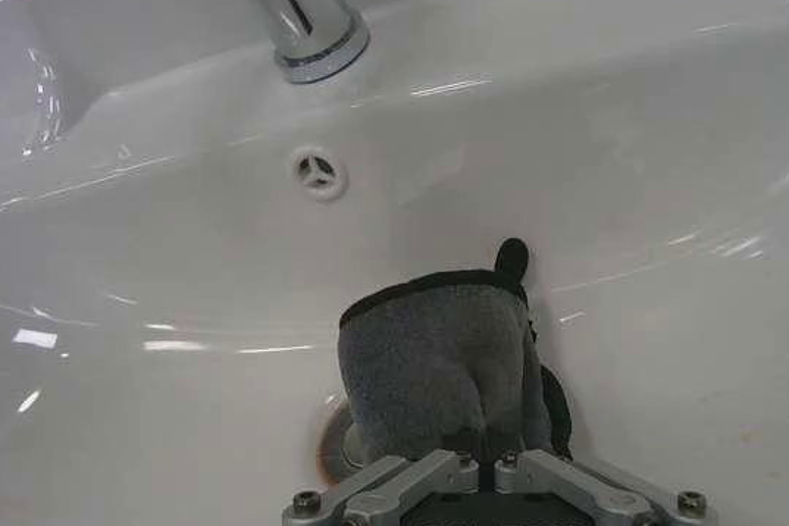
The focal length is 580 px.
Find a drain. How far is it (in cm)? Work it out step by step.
Position in the image: (318, 171)
Edge pixels: (296, 151), (340, 194)
Size in pixels = sqrt((340 - 296)^2 + (194 - 151)^2) = 62 px
Actual size: about 2.9 cm
Depth = focal length * actual size / size in pixels = 580 * 2.9 / 62 = 27.1 cm
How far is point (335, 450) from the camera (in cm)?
29.9
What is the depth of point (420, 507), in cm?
13.4
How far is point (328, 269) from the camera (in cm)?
31.0
